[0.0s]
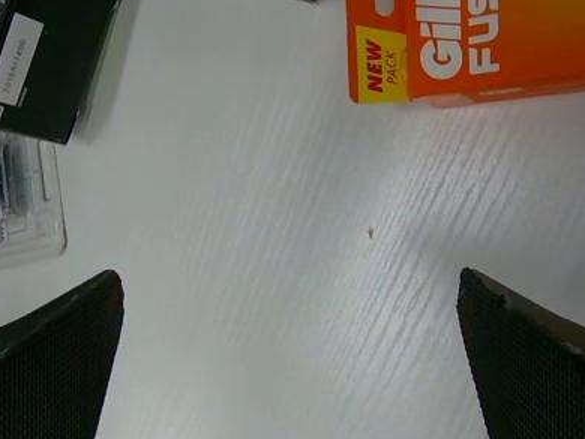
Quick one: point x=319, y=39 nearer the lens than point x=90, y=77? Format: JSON {"value": true}
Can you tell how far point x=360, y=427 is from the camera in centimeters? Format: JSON {"value_cm": 23.3}
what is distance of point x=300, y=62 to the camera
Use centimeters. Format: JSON {"value_cm": 24.1}
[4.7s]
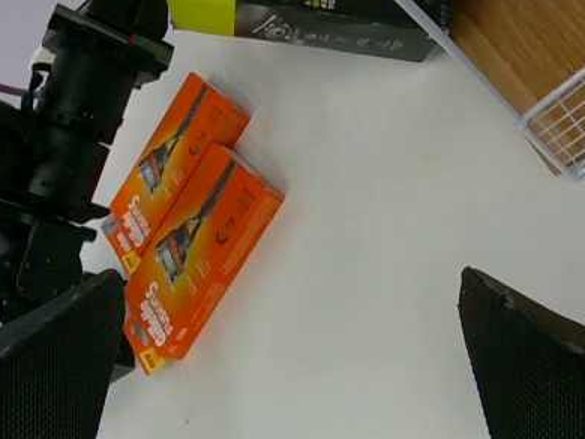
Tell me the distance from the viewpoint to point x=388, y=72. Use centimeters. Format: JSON {"value_cm": 45.4}
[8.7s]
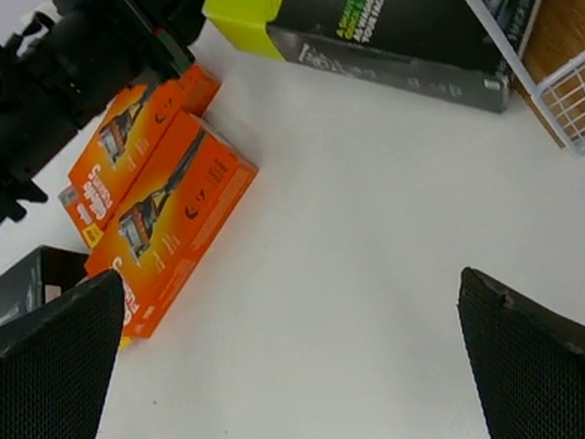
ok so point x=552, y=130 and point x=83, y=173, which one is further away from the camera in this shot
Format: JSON {"value": "point x=83, y=173"}
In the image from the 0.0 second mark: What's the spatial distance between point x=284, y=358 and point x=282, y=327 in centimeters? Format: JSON {"value_cm": 1.3}
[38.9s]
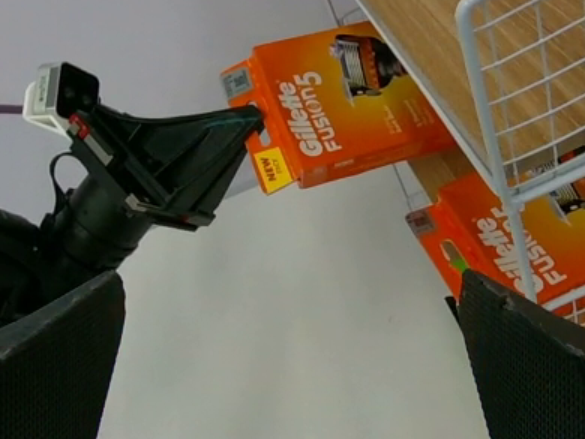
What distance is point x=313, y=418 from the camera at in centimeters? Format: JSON {"value_cm": 61.1}
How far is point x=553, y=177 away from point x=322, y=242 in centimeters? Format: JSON {"value_cm": 56.2}
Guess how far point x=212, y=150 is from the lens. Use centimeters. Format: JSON {"value_cm": 38.0}
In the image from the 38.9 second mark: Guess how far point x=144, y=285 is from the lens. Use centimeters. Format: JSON {"value_cm": 83.0}
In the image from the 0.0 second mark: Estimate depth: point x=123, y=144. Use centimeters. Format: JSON {"value_cm": 29.9}
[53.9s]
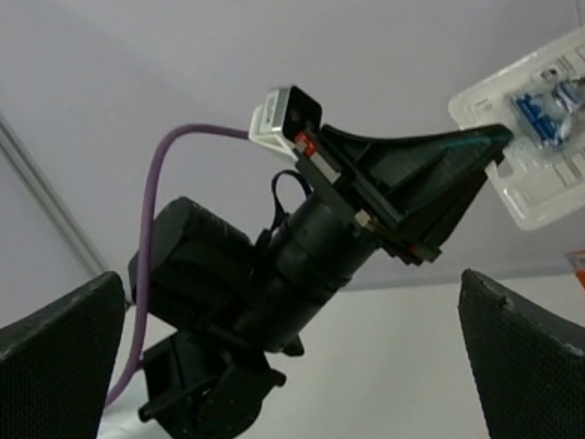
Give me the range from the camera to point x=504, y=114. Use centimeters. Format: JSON {"value_cm": 33.4}
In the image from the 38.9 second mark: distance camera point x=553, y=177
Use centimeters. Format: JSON {"value_cm": 18.7}
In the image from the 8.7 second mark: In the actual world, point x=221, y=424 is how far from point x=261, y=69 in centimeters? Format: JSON {"value_cm": 28.6}
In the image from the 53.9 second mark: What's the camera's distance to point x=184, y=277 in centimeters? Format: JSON {"value_cm": 34.9}
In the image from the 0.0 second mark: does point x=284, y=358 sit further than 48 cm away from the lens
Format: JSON {"value": false}
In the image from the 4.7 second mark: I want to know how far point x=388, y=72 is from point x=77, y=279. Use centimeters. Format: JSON {"value_cm": 27.5}
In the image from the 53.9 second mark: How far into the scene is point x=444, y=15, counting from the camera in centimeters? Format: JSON {"value_cm": 69.4}
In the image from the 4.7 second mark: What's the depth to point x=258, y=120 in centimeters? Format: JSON {"value_cm": 54.5}
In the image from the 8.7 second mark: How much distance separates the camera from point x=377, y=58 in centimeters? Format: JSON {"value_cm": 31.9}
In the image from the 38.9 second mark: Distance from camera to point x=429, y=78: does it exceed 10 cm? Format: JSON {"value": true}
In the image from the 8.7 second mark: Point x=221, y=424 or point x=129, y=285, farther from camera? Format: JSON {"value": "point x=129, y=285"}
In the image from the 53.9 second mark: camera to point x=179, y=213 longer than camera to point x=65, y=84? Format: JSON {"value": false}
